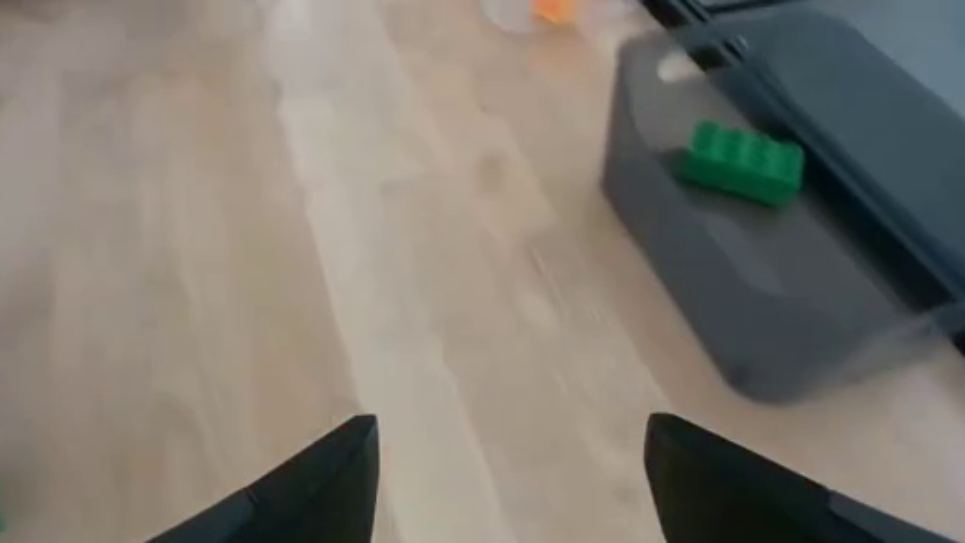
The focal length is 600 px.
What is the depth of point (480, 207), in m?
0.349
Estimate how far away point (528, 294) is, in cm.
31.6
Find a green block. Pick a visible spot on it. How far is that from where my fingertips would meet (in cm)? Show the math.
Where the fingertips would meet: pixel (508, 438), depth ~ 10.9 cm
Green block: pixel (738, 163), depth ~ 33.6 cm
Ahead = object depth - fingertip depth = 33.6 - 10.9 = 22.7 cm
Right of the fingertips ~ 15.3 cm
Down from the fingertips ~ -11.6 cm
Straight-line distance = sqrt(ahead**2 + right**2 + down**2) = sqrt(22.7**2 + 15.3**2 + (-11.6)**2) = 29.7 cm
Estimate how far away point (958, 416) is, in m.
0.282
